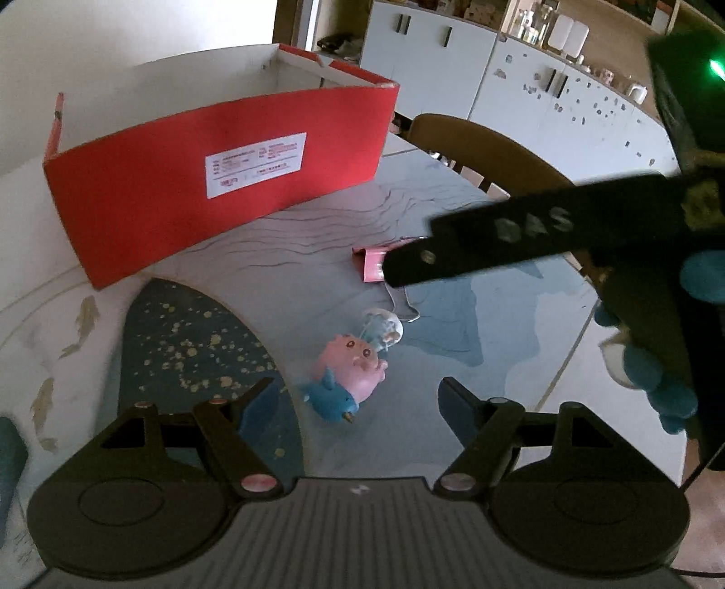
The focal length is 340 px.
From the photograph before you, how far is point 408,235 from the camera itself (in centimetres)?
29.2

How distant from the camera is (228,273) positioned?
22.8 centimetres

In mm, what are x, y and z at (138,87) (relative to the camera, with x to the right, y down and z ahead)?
(-240, -234, 256)

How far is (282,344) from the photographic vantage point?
0.661ft

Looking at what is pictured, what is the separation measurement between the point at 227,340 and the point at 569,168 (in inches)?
74.65

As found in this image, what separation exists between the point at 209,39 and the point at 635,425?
53.78 inches

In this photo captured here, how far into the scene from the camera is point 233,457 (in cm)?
6.9

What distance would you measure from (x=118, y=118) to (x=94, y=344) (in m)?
0.27

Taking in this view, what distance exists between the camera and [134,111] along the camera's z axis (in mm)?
273

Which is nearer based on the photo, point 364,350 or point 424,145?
point 364,350

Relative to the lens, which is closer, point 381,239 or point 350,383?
point 350,383

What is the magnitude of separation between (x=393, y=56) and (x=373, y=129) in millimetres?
2228

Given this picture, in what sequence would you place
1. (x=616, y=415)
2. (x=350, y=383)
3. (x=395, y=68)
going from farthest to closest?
(x=395, y=68)
(x=616, y=415)
(x=350, y=383)

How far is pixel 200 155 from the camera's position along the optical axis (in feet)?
0.60

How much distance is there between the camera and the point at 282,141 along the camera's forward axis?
222mm

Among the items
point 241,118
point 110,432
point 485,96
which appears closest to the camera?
point 110,432

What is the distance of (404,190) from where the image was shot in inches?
13.36

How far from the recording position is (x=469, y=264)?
0.387 feet

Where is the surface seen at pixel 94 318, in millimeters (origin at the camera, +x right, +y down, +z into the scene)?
(-181, 12, 181)

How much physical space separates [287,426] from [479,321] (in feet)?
0.52

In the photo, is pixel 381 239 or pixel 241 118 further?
pixel 381 239

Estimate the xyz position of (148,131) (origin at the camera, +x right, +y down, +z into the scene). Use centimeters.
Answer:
(-11.7, -9.4, 14.5)

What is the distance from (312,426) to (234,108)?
192 mm
